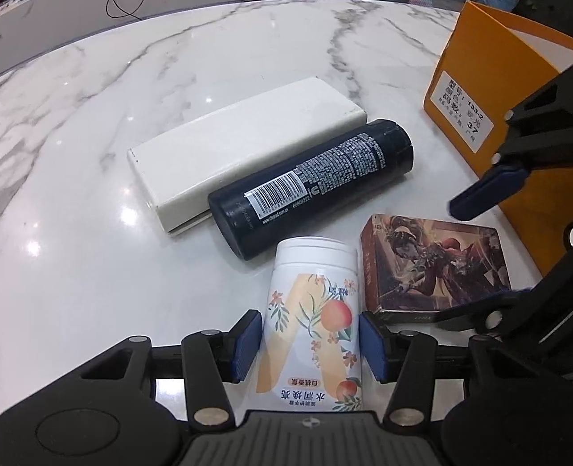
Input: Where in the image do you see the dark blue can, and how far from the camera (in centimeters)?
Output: (313, 186), 18.1 centimetres
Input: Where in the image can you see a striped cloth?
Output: I can't spot any striped cloth.
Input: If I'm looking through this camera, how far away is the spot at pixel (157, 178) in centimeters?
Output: The spot at pixel (157, 178) sits about 17.8 centimetres away.
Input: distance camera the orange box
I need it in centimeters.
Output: It's roughly 18.8 centimetres from the lens.
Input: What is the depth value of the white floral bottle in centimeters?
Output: It's about 13.5 centimetres away.
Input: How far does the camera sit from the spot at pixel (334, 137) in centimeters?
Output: It's 20.6 centimetres away.
